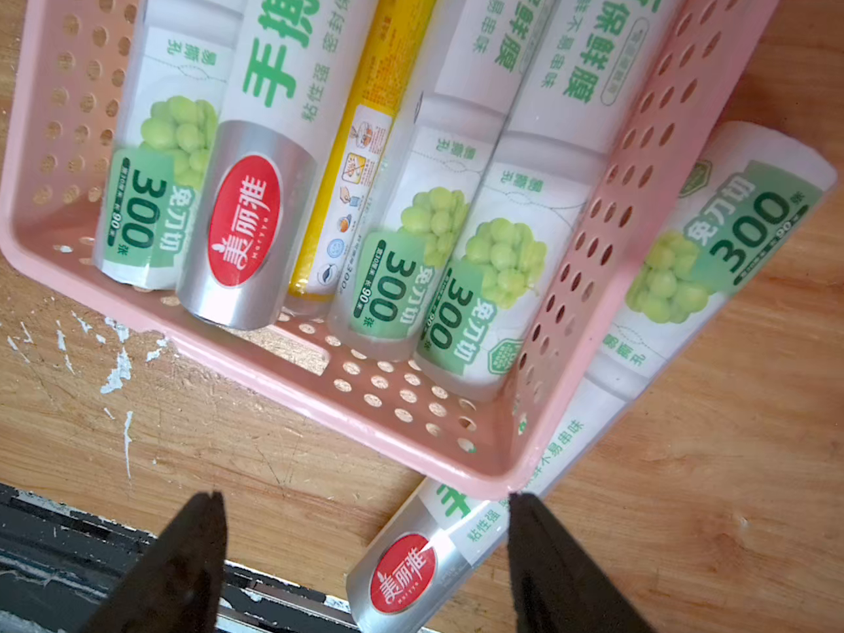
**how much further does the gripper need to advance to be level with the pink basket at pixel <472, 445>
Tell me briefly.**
80 mm along the approach axis.

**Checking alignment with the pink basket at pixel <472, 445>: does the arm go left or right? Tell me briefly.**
Going by the photo, right.

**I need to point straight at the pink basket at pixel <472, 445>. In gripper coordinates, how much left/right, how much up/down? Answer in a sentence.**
You'd move 42 mm right and 63 mm down.

